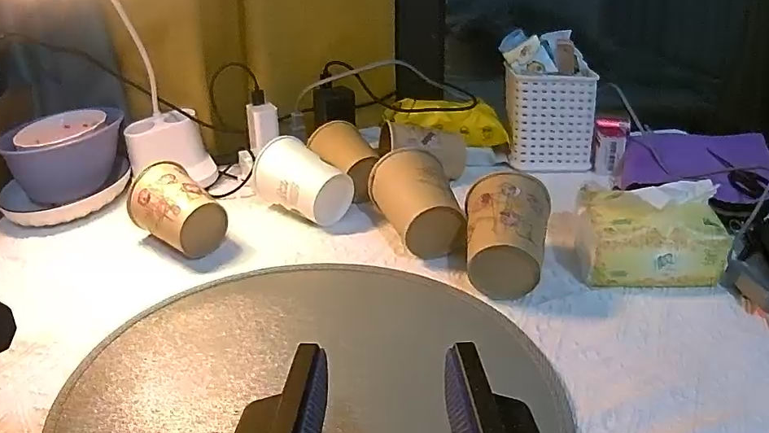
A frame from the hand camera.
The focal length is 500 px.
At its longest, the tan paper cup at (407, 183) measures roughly 10.0 cm.
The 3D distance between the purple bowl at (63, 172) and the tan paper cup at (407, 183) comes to 36.9 cm.
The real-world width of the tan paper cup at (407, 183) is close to 5.8 cm.
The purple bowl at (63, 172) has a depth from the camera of 46.1 cm.
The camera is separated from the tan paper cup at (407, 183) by 41.4 cm.
